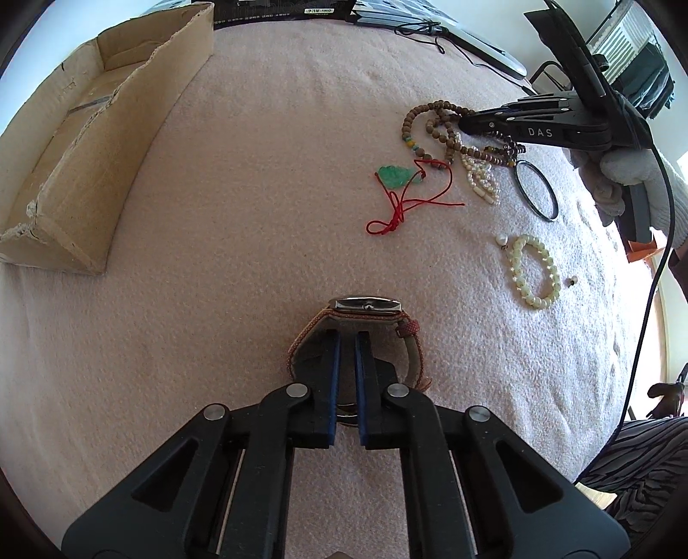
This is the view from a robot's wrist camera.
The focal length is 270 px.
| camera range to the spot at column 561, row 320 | 0.164 m. |
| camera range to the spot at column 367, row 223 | 0.148 m. |
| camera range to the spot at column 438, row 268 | 0.149 m. |
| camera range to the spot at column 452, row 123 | 0.206 m. |
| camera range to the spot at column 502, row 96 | 0.285 m. |
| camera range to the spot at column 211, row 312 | 0.114 m. |
